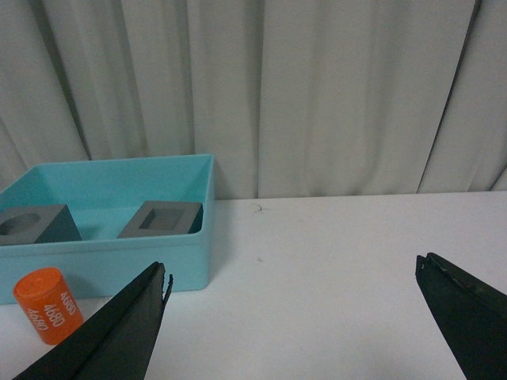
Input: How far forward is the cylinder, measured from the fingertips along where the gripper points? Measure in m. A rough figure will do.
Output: Around 0.16 metres forward.
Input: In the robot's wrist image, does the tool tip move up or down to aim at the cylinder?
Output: Down in the wrist-cam view.
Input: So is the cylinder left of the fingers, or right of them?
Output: The answer is left.
